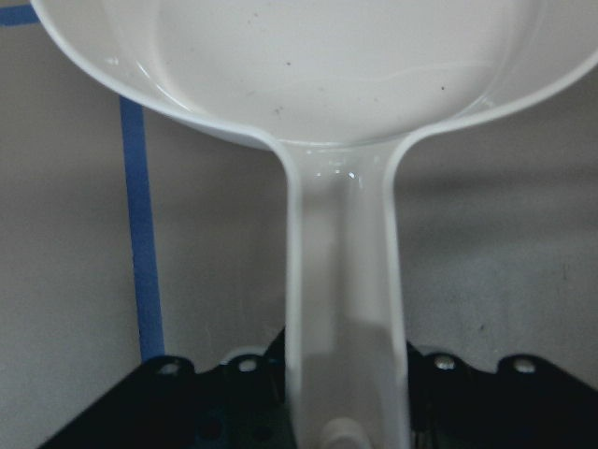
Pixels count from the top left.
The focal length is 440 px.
Can you tell how far the surface at [195, 413] is from the camera? Tell me briefly.
That's 3.9 inches.
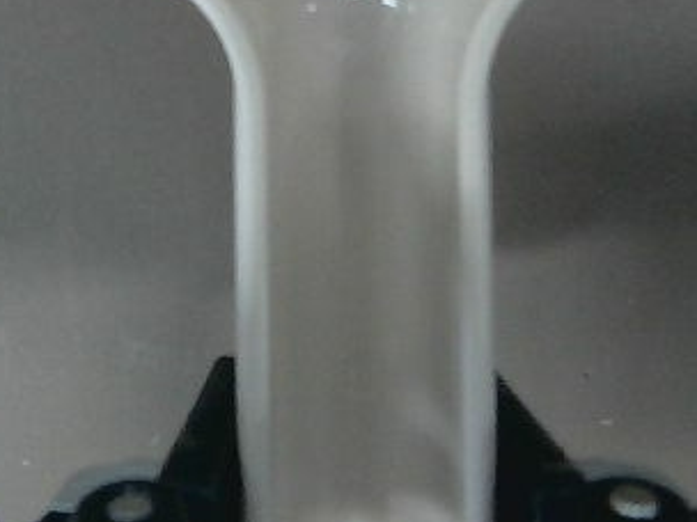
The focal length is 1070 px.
Can you tell how far the surface at [377, 202] is from the camera? Tell me briefly.
That's 5.9 inches.
